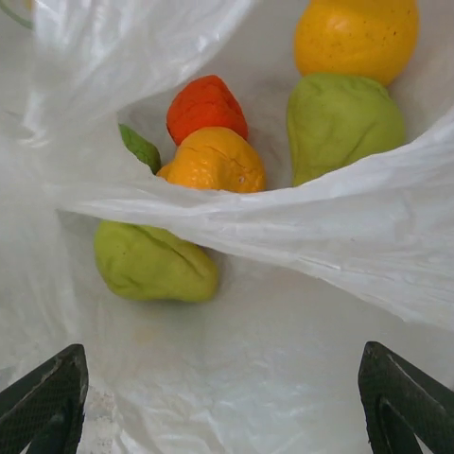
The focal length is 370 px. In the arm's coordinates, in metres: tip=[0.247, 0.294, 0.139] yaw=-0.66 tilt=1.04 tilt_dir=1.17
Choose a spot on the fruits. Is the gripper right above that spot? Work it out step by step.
Fruits: pixel (213, 161)
Spot straight below the gripper: (319, 406)
Error right in the image ≈ -0.035 m
Error up in the image ≈ 0.131 m
Image right, in the arm's axes = (cos(yaw), sin(yaw)) = (cos(-0.66), sin(-0.66)) = (0.790, -0.613)
Image up, in the arm's axes = (-sin(yaw), cos(yaw)) = (0.613, 0.790)
Move = error right * image right + error up * image up = -0.035 * (0.790, -0.613) + 0.131 * (0.613, 0.790) = (0.053, 0.125) m
New position = tip + move = (0.247, 0.294) + (0.053, 0.125) = (0.300, 0.419) m
Distance to move = sqrt(0.053^2 + 0.125^2) = 0.136 m
Lined up (within 0.02 m)? 0.136 >= 0.02, so no
